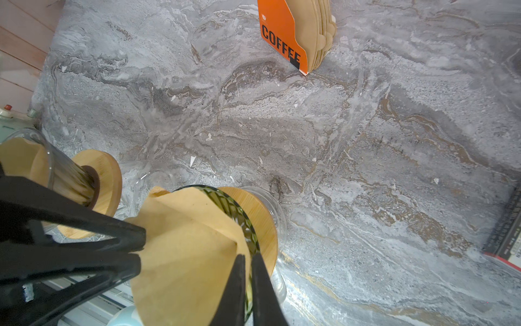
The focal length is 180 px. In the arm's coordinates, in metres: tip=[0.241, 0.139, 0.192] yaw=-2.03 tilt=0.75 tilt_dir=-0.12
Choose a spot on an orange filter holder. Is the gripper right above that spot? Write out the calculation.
Orange filter holder: at (281, 42)
Going straight down, the gripper lands at: (270, 238)
Gap right in the image ≈ 0.015 m
Gap up in the image ≈ 0.258 m
Image right, in the arm's axes = (cos(yaw), sin(yaw)) = (cos(-2.03), sin(-2.03)) = (-0.443, -0.896)
Image up, in the arm's axes = (-sin(yaw), cos(yaw)) = (0.896, -0.443)
Move = gap right * image right + gap up * image up = 0.015 * (-0.443, -0.896) + 0.258 * (0.896, -0.443) = (0.225, -0.128) m
Target = tip + move = (0.241, 0.139) + (0.225, -0.128) = (0.466, 0.011) m
Distance to move = sqrt(0.225^2 + (-0.128)^2) = 0.259 m
Lined up (within 0.02 m)? 0.259 >= 0.02, so no
